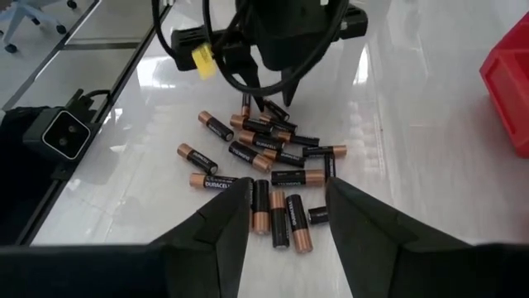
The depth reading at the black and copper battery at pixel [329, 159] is 25.8 centimetres.
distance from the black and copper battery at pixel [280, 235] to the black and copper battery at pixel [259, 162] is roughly 7.3 centimetres
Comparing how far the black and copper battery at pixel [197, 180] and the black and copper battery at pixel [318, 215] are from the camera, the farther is the black and copper battery at pixel [197, 180].
